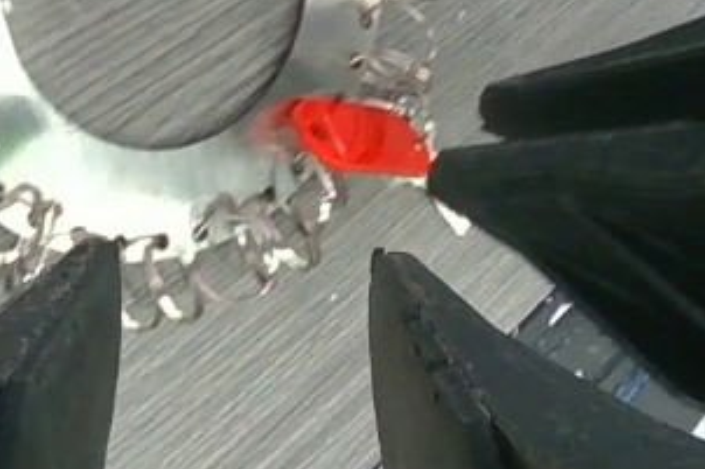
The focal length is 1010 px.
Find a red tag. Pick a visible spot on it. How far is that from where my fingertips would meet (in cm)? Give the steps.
Where the fingertips would meet: at (239, 260), depth ≈ 14.9 cm
Red tag: at (353, 136), depth ≈ 25.9 cm
Ahead = object depth - fingertip depth = 25.9 - 14.9 = 11.0 cm
Right of the fingertips ≈ 2.7 cm
Down from the fingertips ≈ -1.9 cm
Total distance = √(ahead² + right² + down²) = √(11.0² + 2.7² + (-1.9)²) = 11.5 cm
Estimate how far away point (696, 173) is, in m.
0.180
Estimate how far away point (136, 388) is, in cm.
24.8
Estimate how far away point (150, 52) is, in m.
0.239
